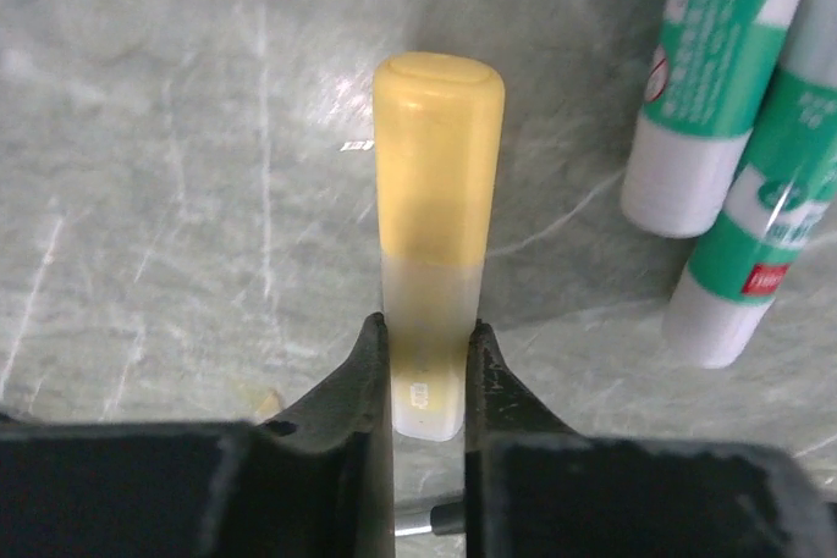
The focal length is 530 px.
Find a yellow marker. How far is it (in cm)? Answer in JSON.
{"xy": [439, 94], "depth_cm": 9.2}
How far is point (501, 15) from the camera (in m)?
0.100
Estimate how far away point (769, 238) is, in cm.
10.3
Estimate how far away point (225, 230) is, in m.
0.143
